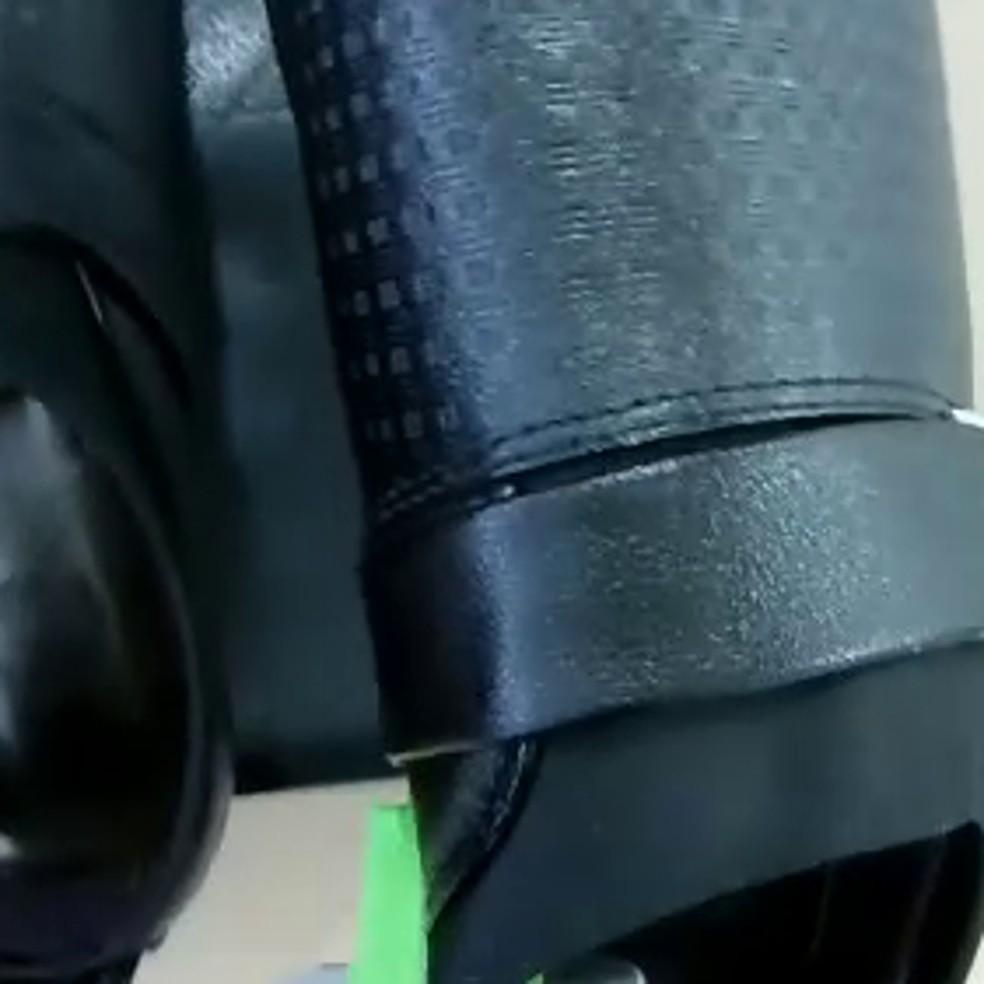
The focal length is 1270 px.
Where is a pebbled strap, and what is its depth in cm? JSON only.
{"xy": [821, 551], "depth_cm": 9.8}
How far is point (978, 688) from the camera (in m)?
0.104
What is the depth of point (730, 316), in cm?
9.9
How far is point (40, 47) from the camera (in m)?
0.164
